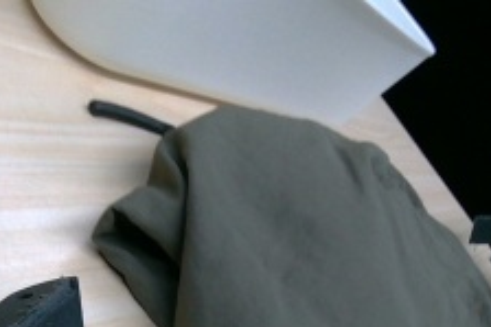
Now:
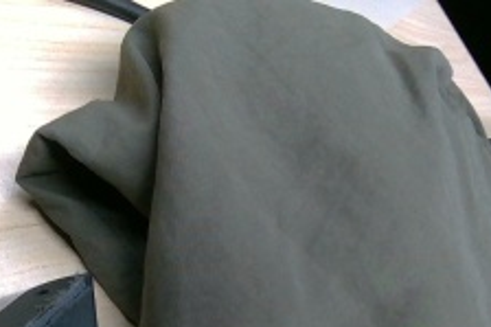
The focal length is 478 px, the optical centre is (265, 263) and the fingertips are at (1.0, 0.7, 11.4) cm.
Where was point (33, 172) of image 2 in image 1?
[104, 233]
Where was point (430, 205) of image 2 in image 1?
[373, 253]
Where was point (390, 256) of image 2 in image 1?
[341, 285]
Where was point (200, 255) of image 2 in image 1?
[217, 281]
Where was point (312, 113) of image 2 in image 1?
[283, 191]
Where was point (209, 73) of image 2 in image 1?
[218, 167]
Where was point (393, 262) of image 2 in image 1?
[343, 289]
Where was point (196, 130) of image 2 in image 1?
[209, 204]
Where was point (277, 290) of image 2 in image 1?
[268, 306]
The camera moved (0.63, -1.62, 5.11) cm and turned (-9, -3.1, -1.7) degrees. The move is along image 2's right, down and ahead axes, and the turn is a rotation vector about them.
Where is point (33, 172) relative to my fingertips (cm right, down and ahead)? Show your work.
Match in image 1: (104, 233)
Lens distortion: small
Without the rotation = (104, 233) rotated by (9, 3.1, 1.7) degrees = (131, 153)
Shift in x = 131 - 33 = 98 px
Pixels from centre = 131 - 265 = -134 px
Depth = (focal length * move right - pixels from centre * move ahead) / shift = (478 * 0.63 - (-134) * 5.11) / 98 = (301.14 - (-684.74)) / 98 = 985.88 / 98 = 10.1 cm
Right of the camera = (x - centre x) * depth / focal length = (33 - 265) * 10.1 / 478 = -4.9 cm
Down from the camera = (y - centre y) * depth / focal length = (172 - 263) * 10.1 / 478 = -1.9 cm
Offset = (right, down, depth) - fingertips = (-4.9, -1.9, 10.1) - (1.0, 0.7, 11.4) = (-5.9, -2.6, -1.3) cm
Between the fingers? no
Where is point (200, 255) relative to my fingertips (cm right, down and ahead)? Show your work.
Match in image 1: (217, 281)
Lens distortion: small
Without the rotation = (217, 281) rotated by (9, 3.1, 1.7) degrees = (243, 205)
Shift in y = 205 - 255 = -50 px
Pixels from centre = 205 - 263 = -58 px
Depth = (focal length * move down - pixels from centre * move ahead) / shift = (478 * (-1.62) - (-58) * 5.11) / (-50) = (-774.36 - (-296.38)) / (-50) = -477.98 / (-50) = 9.6 cm
Right of the camera = (x - centre x) * depth / focal length = (200 - 265) * 9.6 / 478 = -1.3 cm
Down from the camera = (y - centre y) * depth / focal length = (255 - 263) * 9.6 / 478 = -0.2 cm
Offset = (right, down, depth) - fingertips = (-1.3, -0.2, 9.6) - (1.0, 0.7, 11.4) = (-2.3, -0.9, -1.8) cm
Between the fingers? maybe
